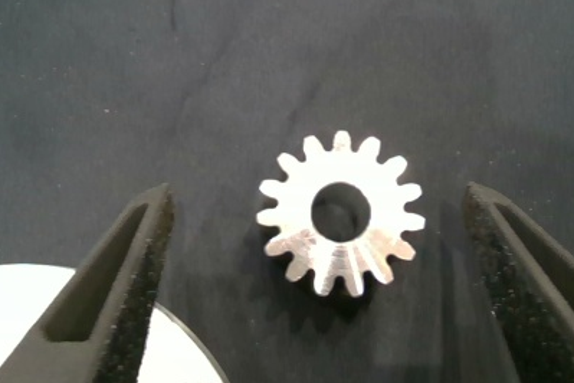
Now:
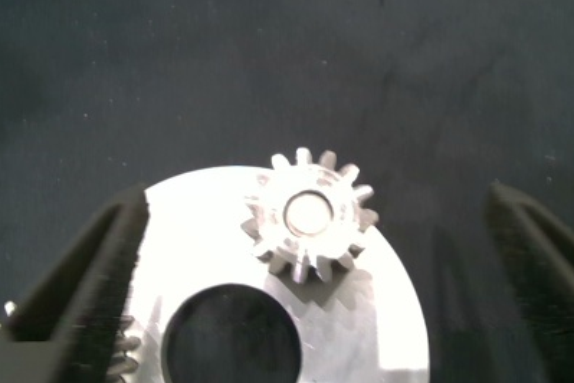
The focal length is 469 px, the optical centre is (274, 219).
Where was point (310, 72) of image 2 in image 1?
[87, 126]
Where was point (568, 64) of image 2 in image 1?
[402, 84]
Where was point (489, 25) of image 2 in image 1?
[305, 43]
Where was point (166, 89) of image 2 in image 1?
out of view
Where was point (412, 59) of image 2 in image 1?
[213, 97]
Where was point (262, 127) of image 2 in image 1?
[33, 204]
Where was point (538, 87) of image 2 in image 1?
[368, 117]
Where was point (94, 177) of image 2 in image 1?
out of view
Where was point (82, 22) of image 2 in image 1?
out of view
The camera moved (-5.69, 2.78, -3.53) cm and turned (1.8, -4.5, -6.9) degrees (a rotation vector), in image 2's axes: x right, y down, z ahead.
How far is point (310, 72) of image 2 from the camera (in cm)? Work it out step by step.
Match in image 1: (87, 126)
Lens distortion: small
Without the rotation = (87, 126) rotated by (-1.8, 4.5, 6.9) degrees = (141, 125)
Parallax in x = 141 - 310 = -169 px
Pixels from centre = 141 - 274 = -133 px
Depth = (focal length * move right - pixels from centre * move ahead) / parallax = (469 * (-5.69) - (-133) * (-3.53)) / (-169) = (-2668.61 - 469.49) / (-169) = -3138.1 / (-169) = 18.6 cm
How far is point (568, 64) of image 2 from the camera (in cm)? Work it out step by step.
Match in image 1: (402, 84)
Lens distortion: small
Without the rotation = (402, 84) rotated by (-1.8, 4.5, 6.9) degrees = (456, 115)
Parallax in x = 456 - 568 = -112 px
Pixels from centre = 456 - 274 = 182 px
Depth = (focal length * move right - pixels from centre * move ahead) / parallax = (469 * (-5.69) - 182 * (-3.53)) / (-112) = (-2668.61 - (-642.46)) / (-112) = -2026.15 / (-112) = 18.1 cm
